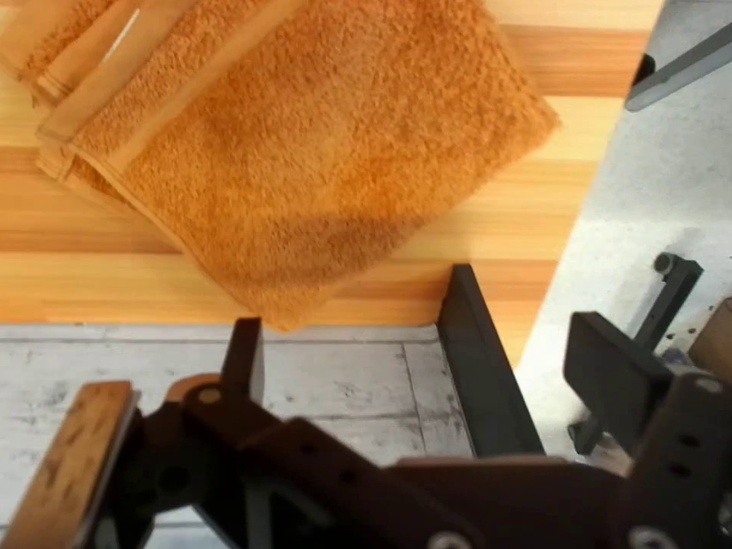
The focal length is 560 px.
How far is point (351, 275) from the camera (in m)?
0.273
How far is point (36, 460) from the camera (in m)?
0.242
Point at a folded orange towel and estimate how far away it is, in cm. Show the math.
Pixel: (295, 152)
Endpoints: (38, 165), (508, 165)
Size in the image = 508 - 38 = 470 px
Real size: about 20.8 cm
Distance from the camera = focal length * real size / size in the image = 560 * 20.8 / 470 = 24.8 cm
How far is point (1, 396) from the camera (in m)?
0.267
